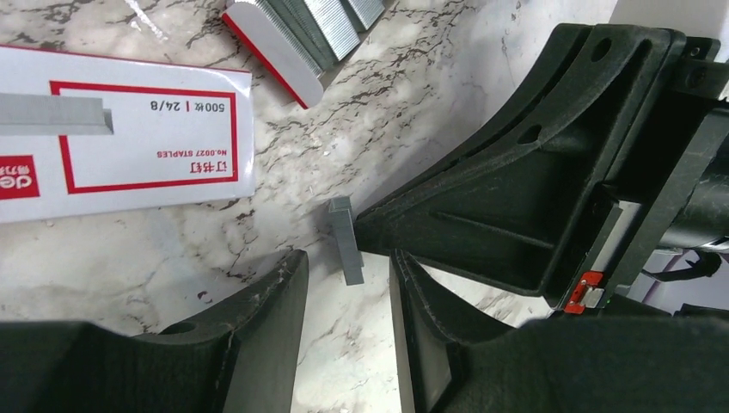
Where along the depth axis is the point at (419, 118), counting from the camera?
About 17.7 centimeters
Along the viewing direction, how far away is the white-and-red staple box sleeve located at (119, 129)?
About 9.5 centimeters
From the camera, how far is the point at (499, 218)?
About 15.2 centimeters
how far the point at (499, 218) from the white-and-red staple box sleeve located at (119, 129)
About 13.3 centimeters
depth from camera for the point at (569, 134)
About 12.9 centimeters
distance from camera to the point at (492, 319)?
About 7.9 centimeters
